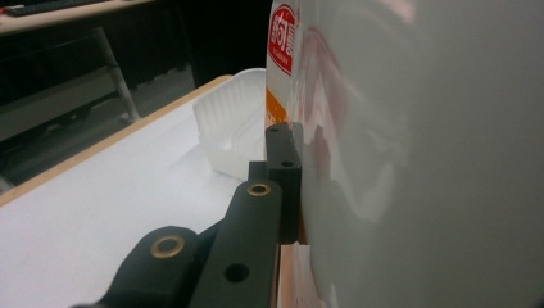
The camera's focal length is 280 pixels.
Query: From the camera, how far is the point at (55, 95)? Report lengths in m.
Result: 1.515 m.
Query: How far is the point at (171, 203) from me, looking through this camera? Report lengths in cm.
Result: 33.1 cm.
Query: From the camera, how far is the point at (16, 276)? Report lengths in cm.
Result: 26.4 cm.
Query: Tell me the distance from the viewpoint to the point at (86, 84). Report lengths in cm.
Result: 161.8 cm.
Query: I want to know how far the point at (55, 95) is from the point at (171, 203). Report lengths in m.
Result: 1.639 m.
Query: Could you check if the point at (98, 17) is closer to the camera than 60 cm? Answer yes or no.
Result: No.
